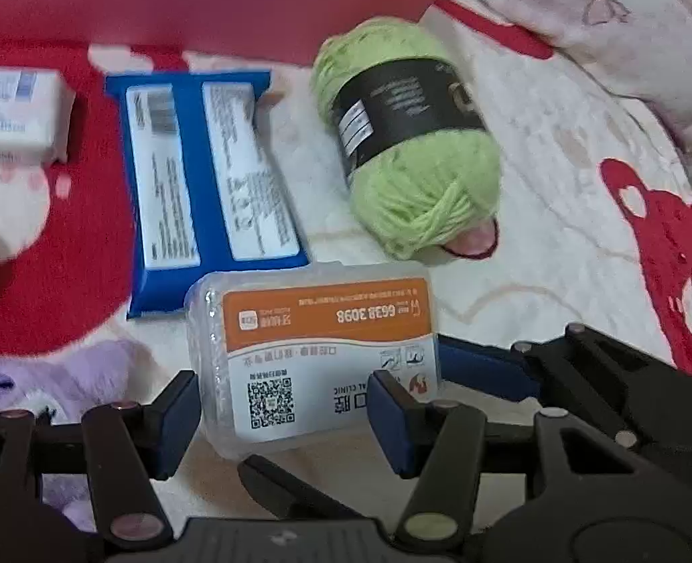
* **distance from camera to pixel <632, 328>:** 32.7 cm
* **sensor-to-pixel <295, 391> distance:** 13.5 cm
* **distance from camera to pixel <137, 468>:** 7.2 cm
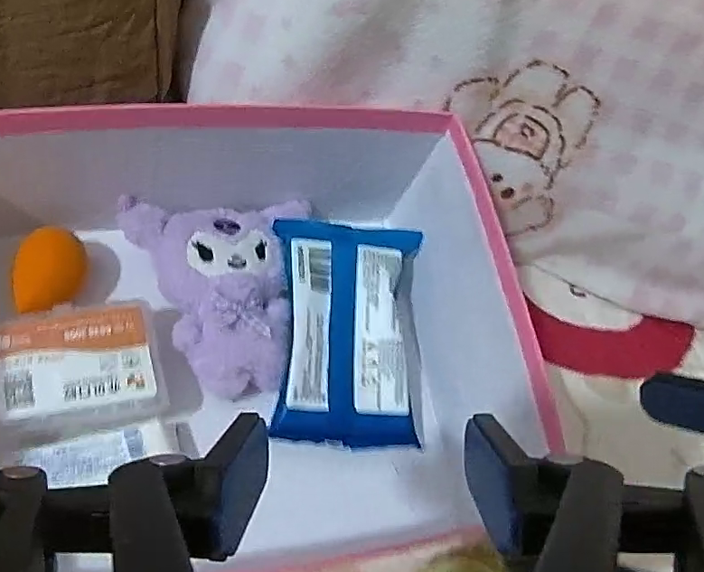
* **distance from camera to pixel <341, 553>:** 33.5 cm
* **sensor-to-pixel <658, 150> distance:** 38.8 cm
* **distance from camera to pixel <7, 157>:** 29.5 cm
